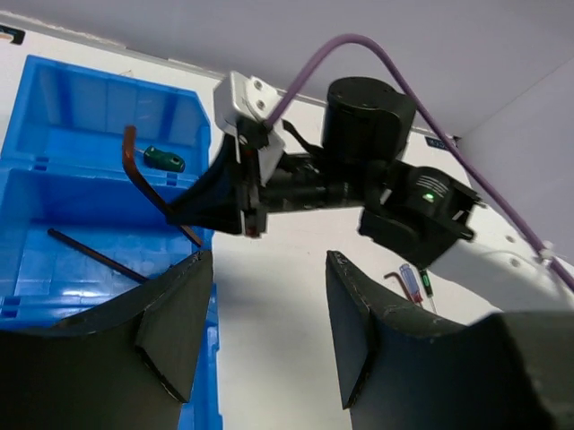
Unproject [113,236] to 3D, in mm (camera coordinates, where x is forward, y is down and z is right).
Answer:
(472, 25, -225)

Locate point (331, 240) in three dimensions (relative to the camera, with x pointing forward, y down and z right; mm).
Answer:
(630, 40, 91)

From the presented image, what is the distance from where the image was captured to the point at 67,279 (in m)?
0.43

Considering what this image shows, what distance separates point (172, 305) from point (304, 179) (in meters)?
0.23

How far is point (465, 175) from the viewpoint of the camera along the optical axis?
920mm

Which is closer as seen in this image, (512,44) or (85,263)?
(85,263)

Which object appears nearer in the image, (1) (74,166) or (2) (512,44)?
(1) (74,166)

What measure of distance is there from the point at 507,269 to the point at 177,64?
64.9cm

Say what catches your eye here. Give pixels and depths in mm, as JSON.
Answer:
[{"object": "thin dark hex key", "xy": [94, 255], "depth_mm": 446}]

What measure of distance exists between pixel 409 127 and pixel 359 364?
24.0 centimetres

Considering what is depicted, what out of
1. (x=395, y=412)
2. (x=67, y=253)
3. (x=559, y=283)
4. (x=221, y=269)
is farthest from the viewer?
(x=221, y=269)

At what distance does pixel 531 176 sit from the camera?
2.733 ft

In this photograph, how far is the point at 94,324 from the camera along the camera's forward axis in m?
0.07

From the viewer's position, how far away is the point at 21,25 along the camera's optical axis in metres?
0.57

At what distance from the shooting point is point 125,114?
1.665ft

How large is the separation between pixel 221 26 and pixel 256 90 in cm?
47.5

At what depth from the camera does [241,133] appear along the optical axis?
246 mm

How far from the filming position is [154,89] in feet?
1.57
